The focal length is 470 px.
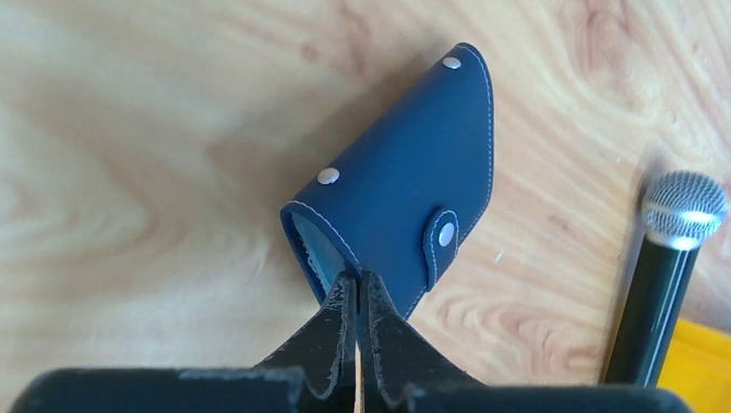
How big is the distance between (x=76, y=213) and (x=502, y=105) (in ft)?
0.616

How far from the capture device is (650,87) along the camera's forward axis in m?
0.320

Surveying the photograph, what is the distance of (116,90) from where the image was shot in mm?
134

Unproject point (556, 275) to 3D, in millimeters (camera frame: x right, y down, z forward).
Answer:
(124, 45, 303)

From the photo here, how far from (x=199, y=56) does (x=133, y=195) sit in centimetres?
4.7

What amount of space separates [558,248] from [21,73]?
0.280m

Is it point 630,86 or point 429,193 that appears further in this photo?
point 630,86

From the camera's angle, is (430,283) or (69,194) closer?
(69,194)

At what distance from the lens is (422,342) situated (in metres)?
0.090

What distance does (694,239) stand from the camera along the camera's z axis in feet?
1.054

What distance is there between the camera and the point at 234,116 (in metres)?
0.156

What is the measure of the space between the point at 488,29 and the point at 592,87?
10.0cm

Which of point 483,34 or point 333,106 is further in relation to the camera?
point 483,34

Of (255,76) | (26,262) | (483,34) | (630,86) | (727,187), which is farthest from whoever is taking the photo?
(727,187)

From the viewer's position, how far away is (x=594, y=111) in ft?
0.936

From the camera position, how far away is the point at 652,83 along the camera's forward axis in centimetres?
32.1

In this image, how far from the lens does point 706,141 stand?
402 mm

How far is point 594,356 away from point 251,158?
32.9cm

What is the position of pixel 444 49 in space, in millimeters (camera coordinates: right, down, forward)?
(34, -67, 204)

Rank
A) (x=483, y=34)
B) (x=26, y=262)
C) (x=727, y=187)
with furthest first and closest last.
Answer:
(x=727, y=187)
(x=483, y=34)
(x=26, y=262)

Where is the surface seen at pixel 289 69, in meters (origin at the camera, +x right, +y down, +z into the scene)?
(-0.026, -0.047, 0.164)

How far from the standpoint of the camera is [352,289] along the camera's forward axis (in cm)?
12.7

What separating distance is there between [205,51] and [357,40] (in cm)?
5.7
